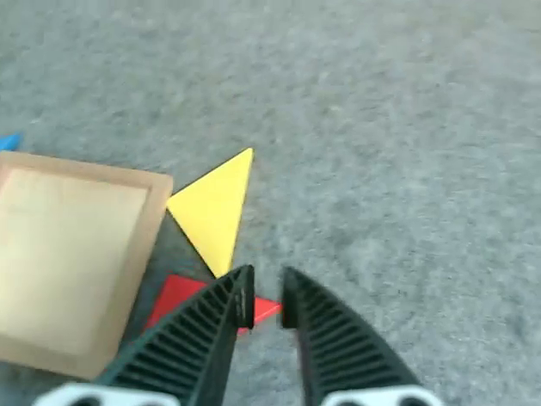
The camera is separated from the surface at (166,171) by 26.5 cm.
Out of the surface at (270,177) and the surface at (22,378), the one further from the camera is the surface at (270,177).
In the depth comparison of the surface at (465,51) and the surface at (99,230), the closer one is the surface at (99,230).
In this image, the depth of the surface at (180,206) is roughly 24.8 cm.
The camera is separated from the surface at (292,157) by 27.0 cm.
The Euclidean distance from the surface at (270,177) to the surface at (465,51) measures 20.3 cm.
